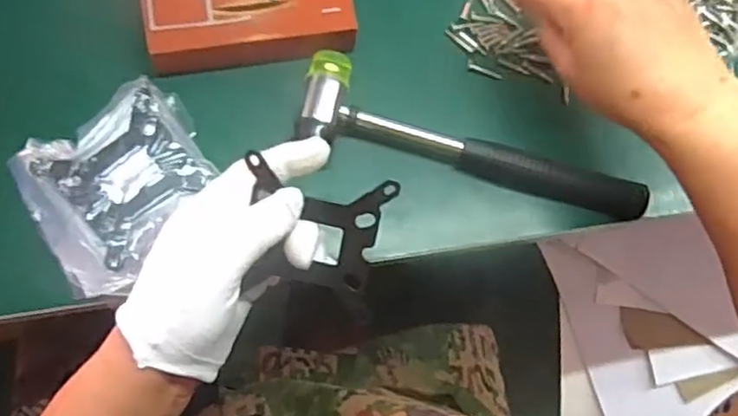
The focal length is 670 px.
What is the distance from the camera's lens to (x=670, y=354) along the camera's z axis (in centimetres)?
90.6

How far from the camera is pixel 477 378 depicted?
1.925ft

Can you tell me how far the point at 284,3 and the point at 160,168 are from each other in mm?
139

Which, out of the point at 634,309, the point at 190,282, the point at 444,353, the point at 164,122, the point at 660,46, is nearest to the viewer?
the point at 190,282

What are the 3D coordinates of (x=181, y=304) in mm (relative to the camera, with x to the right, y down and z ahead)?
(-94, 48, 333)

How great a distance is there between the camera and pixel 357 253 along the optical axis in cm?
37.1

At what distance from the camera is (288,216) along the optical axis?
0.359 metres

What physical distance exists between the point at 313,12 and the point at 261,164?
136 mm

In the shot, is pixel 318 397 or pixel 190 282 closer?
pixel 190 282

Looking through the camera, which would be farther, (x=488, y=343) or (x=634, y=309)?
(x=634, y=309)

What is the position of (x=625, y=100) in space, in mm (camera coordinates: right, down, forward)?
(148, -62, 383)

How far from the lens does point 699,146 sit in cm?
37.1

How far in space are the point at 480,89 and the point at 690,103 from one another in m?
0.151

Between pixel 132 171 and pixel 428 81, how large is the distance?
0.210 m

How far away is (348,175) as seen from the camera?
1.464ft

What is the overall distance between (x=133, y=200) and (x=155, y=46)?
0.101 meters

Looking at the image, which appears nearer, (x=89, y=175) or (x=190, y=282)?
(x=190, y=282)

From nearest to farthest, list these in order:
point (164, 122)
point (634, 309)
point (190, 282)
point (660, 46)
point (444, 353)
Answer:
1. point (190, 282)
2. point (660, 46)
3. point (164, 122)
4. point (444, 353)
5. point (634, 309)

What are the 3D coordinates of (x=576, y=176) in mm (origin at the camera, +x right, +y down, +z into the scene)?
(139, -21, 447)

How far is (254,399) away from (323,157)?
0.188 metres

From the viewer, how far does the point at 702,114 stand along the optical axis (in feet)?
1.209

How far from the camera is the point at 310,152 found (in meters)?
0.375

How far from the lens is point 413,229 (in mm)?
450
